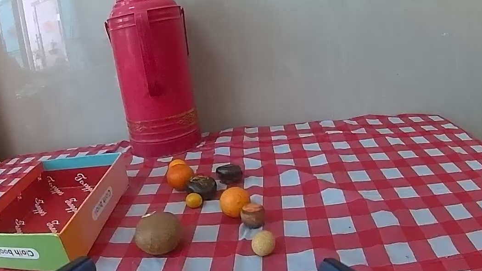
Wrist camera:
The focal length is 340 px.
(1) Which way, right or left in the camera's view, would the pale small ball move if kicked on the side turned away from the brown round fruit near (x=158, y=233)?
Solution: left
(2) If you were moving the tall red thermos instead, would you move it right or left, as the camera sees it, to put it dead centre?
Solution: right
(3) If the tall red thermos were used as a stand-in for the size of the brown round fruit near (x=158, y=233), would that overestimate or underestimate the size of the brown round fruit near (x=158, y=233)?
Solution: overestimate
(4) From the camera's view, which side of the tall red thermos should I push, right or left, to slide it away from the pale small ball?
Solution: right
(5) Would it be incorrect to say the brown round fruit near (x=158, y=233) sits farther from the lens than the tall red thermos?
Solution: yes
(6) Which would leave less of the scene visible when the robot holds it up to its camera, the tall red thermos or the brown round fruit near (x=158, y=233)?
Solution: the tall red thermos
